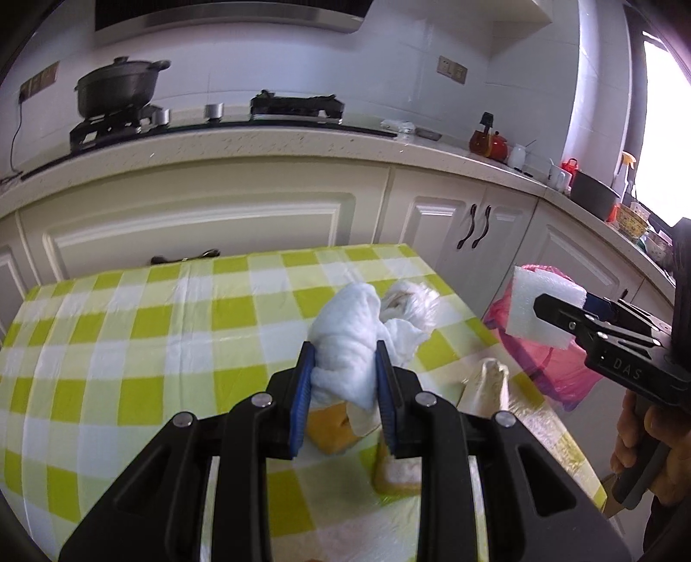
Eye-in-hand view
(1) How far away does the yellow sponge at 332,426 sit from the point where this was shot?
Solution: 7.5 inches
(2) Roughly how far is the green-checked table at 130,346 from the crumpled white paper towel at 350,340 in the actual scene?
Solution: 11.5 inches
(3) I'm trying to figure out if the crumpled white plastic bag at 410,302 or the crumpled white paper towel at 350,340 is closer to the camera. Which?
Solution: The crumpled white paper towel
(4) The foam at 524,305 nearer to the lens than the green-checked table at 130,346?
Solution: Yes
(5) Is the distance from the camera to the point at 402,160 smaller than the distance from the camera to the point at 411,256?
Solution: Yes
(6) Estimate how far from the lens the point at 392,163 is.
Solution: 17.5 inches
